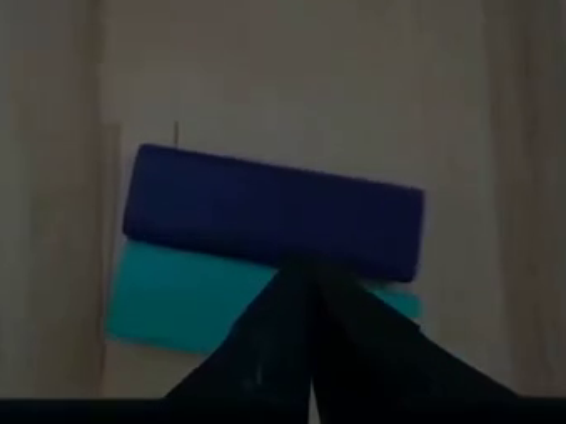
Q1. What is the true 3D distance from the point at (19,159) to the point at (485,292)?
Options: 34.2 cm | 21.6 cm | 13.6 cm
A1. 13.6 cm

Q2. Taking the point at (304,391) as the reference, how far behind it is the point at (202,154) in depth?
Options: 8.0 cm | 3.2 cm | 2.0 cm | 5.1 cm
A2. 8.0 cm

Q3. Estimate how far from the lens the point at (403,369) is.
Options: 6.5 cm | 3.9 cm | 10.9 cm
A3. 6.5 cm

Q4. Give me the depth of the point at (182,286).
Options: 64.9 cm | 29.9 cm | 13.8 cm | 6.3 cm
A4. 13.8 cm

